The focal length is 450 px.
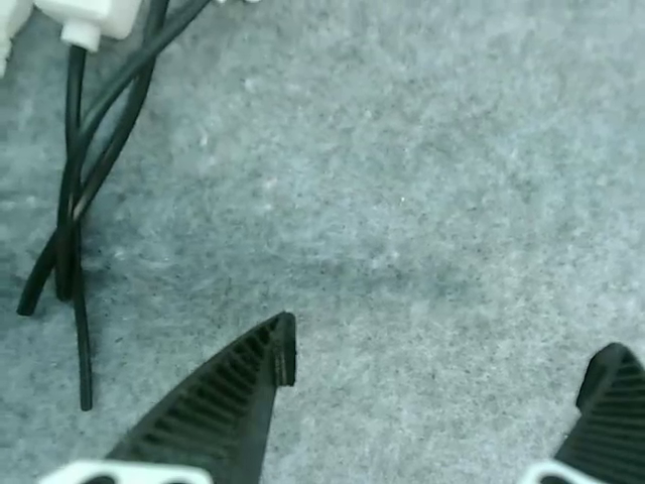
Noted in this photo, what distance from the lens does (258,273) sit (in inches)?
6.37

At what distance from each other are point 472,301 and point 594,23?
0.105 m

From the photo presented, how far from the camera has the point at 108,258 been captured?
165 mm

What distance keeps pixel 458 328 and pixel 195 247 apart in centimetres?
9.7

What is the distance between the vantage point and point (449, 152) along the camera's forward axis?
0.158m

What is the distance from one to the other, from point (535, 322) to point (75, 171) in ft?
0.543

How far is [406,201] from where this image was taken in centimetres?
15.8

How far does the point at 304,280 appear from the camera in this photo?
0.527 feet

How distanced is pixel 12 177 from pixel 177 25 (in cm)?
8.1

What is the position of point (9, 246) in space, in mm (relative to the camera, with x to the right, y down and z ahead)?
(-118, 1, 166)

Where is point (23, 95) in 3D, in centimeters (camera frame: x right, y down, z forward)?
(-11.2, -5.3, 16.4)

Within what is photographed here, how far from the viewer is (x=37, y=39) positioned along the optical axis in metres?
0.163

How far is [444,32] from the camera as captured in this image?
0.159m

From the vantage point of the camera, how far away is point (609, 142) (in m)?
0.156

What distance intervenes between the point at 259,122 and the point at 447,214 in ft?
0.242

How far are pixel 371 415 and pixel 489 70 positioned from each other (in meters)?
0.128

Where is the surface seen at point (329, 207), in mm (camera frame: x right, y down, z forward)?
(-2, -13, 159)

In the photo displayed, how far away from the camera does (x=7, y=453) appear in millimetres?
170
